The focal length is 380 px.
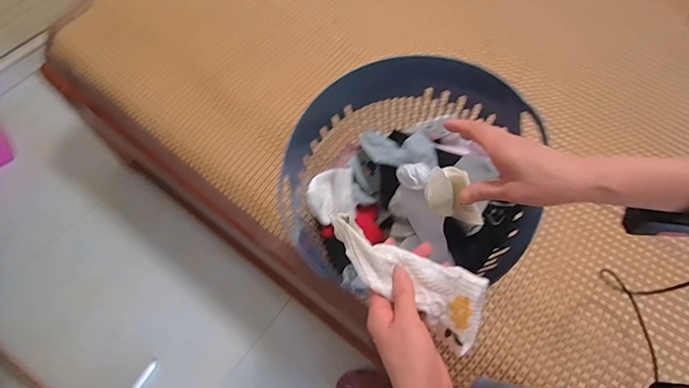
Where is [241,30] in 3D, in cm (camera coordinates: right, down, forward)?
(-28.9, -45.8, 106.0)

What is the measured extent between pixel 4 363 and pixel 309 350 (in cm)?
94.9

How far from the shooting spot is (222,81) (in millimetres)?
964

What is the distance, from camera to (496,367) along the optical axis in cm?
69.1

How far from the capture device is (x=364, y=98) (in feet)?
2.049

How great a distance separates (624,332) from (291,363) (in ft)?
3.026

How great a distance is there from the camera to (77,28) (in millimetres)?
1059

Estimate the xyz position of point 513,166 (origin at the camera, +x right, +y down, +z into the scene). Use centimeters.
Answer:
(16.1, -2.6, 35.9)

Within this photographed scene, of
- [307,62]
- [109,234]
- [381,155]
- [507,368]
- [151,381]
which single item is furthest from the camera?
[109,234]

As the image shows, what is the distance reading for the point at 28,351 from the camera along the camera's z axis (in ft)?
3.732

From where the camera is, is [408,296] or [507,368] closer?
[408,296]

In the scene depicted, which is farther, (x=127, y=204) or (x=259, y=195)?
(x=127, y=204)

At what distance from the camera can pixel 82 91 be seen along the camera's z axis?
1.058 m

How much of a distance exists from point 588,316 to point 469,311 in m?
0.523

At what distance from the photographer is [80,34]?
1.048 m

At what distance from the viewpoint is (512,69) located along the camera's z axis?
1.546m

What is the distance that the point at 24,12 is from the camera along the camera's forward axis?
1652 millimetres

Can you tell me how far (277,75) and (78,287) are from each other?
102.0 cm

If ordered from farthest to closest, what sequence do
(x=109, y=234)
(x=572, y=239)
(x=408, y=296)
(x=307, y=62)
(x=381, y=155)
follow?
(x=109, y=234) → (x=307, y=62) → (x=572, y=239) → (x=381, y=155) → (x=408, y=296)

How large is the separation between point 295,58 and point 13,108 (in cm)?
144.6

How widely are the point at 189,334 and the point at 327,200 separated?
85.9cm

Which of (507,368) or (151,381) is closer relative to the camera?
(507,368)

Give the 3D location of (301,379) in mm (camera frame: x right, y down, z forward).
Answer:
(-137, 597, 1213)
